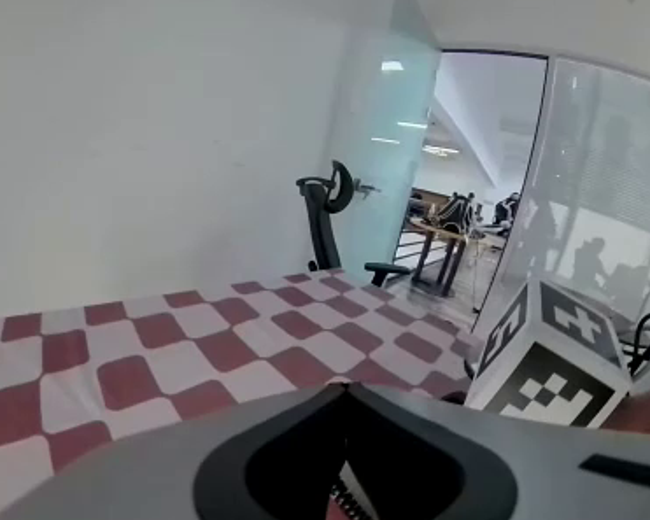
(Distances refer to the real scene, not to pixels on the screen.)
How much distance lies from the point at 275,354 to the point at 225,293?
0.656ft

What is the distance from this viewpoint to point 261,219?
1224mm

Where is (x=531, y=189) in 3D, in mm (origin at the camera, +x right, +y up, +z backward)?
(1481, 504, -1554)

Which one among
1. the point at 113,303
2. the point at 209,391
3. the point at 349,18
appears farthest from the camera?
the point at 349,18

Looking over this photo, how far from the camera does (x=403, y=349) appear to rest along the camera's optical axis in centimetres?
44.8

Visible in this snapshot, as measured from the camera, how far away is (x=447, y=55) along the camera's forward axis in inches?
77.02

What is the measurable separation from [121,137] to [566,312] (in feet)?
3.45

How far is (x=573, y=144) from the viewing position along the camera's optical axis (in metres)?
1.33

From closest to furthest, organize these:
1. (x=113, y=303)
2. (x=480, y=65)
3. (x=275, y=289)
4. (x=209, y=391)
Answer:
1. (x=209, y=391)
2. (x=113, y=303)
3. (x=275, y=289)
4. (x=480, y=65)

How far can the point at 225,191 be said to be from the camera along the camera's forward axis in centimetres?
103.7

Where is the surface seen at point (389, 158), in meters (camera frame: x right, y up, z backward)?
(0.456, 0.726, -1.771)

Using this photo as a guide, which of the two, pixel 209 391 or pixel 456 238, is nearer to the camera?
pixel 209 391

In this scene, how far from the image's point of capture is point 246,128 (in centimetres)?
99.7

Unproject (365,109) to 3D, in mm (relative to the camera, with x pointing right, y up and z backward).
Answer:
(227, 883, -1405)

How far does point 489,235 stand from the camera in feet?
8.93

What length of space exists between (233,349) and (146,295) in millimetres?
788

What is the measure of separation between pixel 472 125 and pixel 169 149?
9.323ft

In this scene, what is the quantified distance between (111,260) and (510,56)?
2.88 metres

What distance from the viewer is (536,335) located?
0.10 meters

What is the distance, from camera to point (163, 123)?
2.508ft

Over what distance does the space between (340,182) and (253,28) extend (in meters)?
0.73

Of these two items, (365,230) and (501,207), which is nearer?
(365,230)
